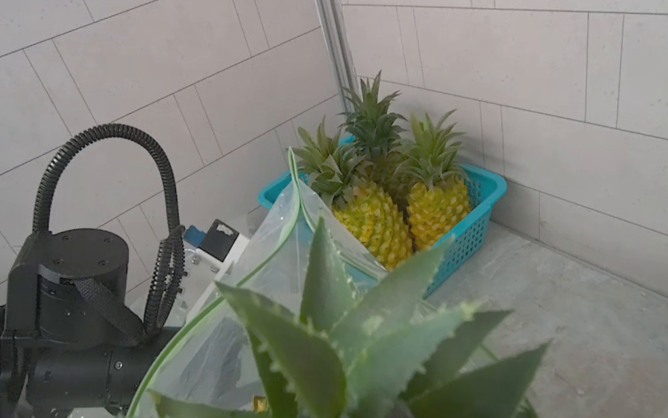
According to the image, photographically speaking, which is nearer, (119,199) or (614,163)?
(614,163)

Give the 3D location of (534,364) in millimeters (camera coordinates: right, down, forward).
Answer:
(37, 26, 85)

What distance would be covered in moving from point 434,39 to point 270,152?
368 mm

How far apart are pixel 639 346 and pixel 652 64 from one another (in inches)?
11.92

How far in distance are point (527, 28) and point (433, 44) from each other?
0.515ft

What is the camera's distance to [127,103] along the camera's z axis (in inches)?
27.52

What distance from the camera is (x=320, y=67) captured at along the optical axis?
2.823ft

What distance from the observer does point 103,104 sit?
0.681 m

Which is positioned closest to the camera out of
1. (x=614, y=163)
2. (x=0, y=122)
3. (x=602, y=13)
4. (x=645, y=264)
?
(x=602, y=13)

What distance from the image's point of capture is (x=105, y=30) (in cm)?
64.7

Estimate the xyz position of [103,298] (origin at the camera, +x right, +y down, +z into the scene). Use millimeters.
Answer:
(-156, 55, 321)

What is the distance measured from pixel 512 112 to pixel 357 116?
0.725 feet

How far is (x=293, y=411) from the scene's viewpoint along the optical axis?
100 millimetres

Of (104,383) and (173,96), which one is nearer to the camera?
(104,383)

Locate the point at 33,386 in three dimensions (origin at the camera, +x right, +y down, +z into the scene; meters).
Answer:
(-0.213, 0.115, 0.344)

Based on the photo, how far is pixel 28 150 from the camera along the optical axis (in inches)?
25.57

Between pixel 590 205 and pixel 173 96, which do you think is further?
pixel 173 96

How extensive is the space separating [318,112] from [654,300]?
0.611 metres

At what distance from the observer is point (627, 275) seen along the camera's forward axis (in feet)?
2.007

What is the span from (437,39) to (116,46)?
18.63 inches

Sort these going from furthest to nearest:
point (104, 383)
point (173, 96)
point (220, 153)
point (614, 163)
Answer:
1. point (220, 153)
2. point (173, 96)
3. point (614, 163)
4. point (104, 383)

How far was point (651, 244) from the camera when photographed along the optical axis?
0.560m

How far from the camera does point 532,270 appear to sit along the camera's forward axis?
26.19 inches
